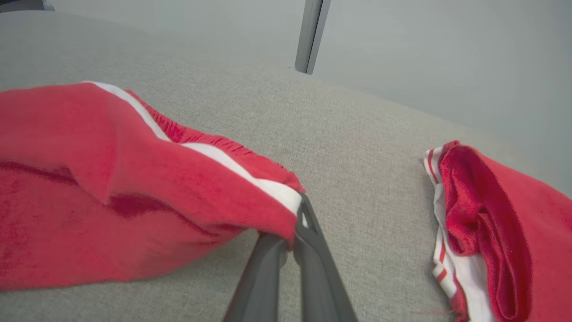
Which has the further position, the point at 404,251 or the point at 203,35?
the point at 203,35

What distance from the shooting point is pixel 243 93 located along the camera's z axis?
267 mm

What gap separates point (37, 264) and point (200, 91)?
0.674ft

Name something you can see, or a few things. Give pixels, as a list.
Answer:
- garment (133,187)

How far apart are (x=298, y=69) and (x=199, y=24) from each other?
1.089ft

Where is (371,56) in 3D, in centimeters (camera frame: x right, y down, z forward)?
(22.2, -31.8, 56.2)

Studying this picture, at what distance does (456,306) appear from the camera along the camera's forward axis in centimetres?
14.0

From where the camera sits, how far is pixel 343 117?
274 millimetres

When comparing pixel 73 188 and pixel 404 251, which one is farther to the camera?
pixel 404 251

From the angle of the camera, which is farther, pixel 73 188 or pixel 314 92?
pixel 314 92

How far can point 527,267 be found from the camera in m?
0.131

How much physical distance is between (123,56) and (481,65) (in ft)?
2.338

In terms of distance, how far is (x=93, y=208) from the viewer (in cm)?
13.2

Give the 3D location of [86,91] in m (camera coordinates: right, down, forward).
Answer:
(-0.134, -0.059, 0.144)

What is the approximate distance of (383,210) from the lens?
0.616 ft

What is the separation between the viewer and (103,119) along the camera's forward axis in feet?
0.442

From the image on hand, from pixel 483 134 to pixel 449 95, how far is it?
0.292 meters

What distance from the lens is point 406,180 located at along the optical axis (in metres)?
0.218
